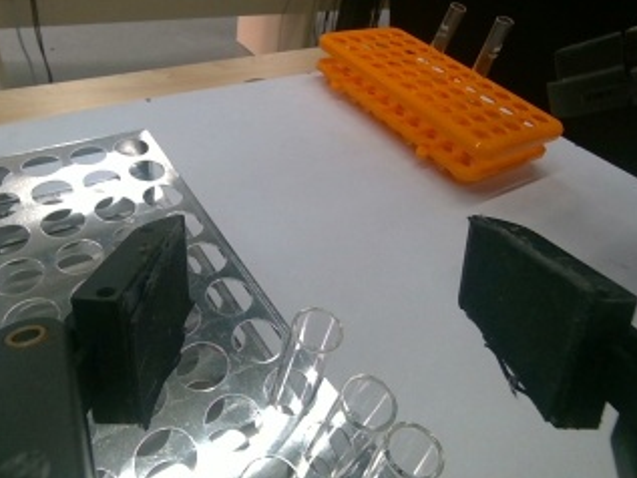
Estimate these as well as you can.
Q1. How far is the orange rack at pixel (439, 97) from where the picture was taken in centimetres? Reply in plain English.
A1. Its depth is about 42 centimeters.

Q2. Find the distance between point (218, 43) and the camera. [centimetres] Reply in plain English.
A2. Point (218, 43) sits about 224 centimeters away.

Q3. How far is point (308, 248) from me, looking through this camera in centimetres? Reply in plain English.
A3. Somewhere near 31 centimeters.

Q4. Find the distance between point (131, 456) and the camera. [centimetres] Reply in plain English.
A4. I'd estimate 13 centimeters.

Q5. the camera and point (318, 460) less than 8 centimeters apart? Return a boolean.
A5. false

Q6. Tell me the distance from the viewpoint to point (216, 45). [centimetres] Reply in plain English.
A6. Looks like 222 centimeters.

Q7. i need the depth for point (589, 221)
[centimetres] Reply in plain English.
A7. 40 centimeters, roughly.

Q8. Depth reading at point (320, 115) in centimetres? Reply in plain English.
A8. That's 45 centimeters.

